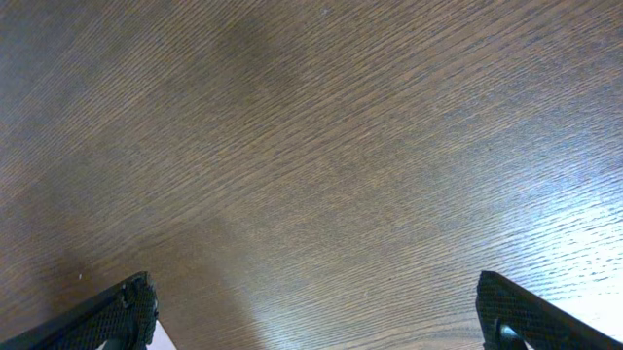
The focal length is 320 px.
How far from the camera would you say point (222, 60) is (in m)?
0.215

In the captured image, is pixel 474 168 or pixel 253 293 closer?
pixel 474 168

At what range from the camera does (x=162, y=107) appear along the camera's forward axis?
0.774ft

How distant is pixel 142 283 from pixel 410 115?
0.168 m

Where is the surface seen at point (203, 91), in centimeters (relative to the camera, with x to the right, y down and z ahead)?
(-7.5, -5.8, 22.5)

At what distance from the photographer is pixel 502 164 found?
19.0cm

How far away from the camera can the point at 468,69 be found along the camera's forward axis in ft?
0.595

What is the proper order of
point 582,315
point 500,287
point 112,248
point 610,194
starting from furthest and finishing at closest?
point 112,248 → point 582,315 → point 610,194 → point 500,287

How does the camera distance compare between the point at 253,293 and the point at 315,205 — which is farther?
the point at 253,293

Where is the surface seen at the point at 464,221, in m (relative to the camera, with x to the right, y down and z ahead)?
(0.102, 0.031, 0.205)

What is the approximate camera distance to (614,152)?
175mm

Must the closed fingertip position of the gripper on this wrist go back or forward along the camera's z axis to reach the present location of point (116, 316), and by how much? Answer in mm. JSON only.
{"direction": "back", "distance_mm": 18}

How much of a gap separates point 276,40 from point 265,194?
10.7cm

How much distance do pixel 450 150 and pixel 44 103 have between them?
320 mm

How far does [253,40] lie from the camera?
206 millimetres

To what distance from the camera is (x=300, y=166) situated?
22.2 centimetres

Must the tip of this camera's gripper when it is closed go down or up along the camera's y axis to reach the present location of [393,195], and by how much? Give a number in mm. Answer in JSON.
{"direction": "up", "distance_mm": 20}

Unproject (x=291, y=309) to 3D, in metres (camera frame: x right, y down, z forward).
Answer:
(-0.014, 0.111, 0.257)

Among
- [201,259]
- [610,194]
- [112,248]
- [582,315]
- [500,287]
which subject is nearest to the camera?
[500,287]

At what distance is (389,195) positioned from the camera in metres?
0.212

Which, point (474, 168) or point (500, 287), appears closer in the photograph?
point (500, 287)

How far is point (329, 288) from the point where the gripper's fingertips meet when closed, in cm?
15.8

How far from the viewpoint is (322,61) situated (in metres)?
0.200

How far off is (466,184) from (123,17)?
263mm

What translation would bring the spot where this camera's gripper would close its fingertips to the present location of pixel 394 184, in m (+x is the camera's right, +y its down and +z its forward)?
(0.057, -0.028, 0.115)

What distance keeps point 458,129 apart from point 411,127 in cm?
2.7

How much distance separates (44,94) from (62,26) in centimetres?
6.1
